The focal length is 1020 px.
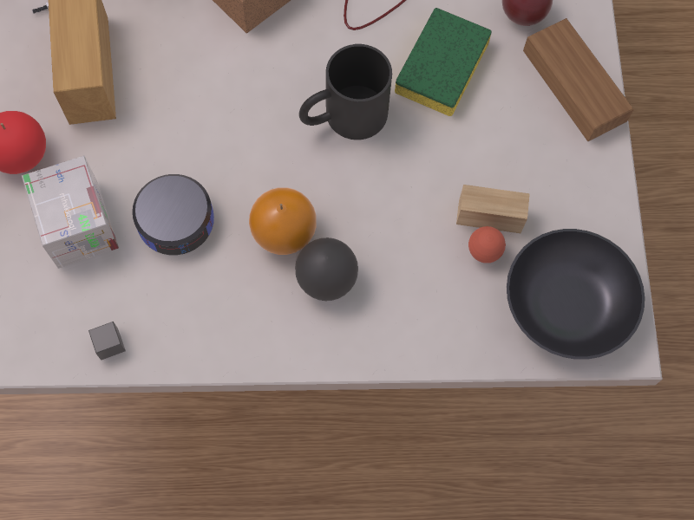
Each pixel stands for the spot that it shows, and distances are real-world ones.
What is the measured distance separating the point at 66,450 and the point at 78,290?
0.700 m

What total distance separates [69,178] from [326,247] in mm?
280

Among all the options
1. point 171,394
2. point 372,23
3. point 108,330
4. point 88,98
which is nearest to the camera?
point 108,330

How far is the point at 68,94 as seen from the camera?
1.108 meters

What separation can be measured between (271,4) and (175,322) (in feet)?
1.313

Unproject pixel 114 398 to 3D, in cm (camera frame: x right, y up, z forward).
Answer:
(-39.6, -23.6, 174.3)

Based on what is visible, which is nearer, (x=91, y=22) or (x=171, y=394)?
(x=91, y=22)

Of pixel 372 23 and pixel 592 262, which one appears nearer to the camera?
pixel 592 262

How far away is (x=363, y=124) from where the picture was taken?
1135 millimetres

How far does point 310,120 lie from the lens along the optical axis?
1138mm

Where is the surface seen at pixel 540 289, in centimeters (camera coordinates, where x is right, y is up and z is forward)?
(20.9, -3.1, 110.3)

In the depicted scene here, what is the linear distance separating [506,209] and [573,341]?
15.7 cm

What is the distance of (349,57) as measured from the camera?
3.707 feet

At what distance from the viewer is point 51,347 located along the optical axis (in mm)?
1075

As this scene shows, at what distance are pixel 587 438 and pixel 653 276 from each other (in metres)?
0.327

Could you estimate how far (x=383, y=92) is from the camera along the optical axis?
109.1cm

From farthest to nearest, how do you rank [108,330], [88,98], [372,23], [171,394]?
1. [171,394]
2. [372,23]
3. [88,98]
4. [108,330]

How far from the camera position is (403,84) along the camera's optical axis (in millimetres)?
1165

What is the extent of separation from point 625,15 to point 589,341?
1.159 meters

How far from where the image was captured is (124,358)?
3.517 feet

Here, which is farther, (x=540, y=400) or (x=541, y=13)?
(x=540, y=400)

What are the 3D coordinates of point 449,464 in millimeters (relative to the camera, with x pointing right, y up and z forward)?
(172, -343, 1713)

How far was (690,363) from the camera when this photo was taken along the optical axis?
178.2 cm
